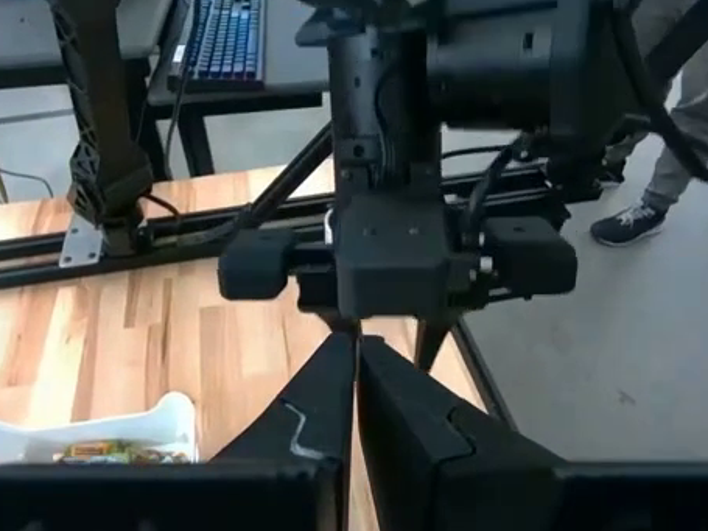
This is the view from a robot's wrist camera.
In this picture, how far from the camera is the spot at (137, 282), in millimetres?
601 mm
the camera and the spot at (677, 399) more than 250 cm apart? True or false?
False
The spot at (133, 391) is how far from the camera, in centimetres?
49.8 cm
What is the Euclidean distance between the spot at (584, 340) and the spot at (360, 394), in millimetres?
1676 mm
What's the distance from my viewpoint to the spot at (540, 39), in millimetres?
190 mm
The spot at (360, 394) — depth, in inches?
3.5 in
